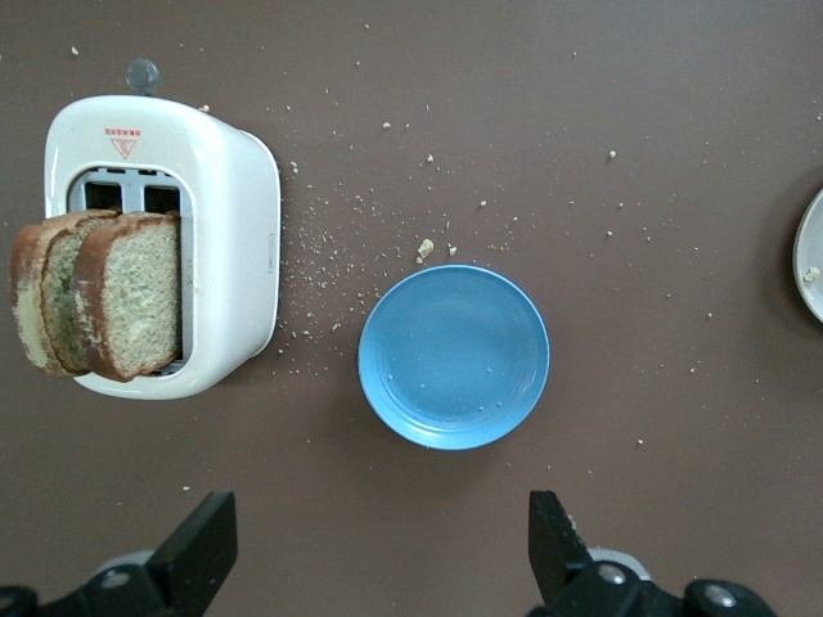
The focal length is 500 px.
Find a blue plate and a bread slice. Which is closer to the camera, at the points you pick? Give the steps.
Blue plate: pixel (453, 359), depth ≈ 53.2 cm
Bread slice: pixel (44, 253), depth ≈ 28.7 cm
Depths: 28.7 < 53.2
Answer: bread slice
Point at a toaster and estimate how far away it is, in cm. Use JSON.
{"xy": [133, 153], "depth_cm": 34.0}
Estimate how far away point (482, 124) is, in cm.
49.4
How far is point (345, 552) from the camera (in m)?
0.575
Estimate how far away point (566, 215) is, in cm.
51.1
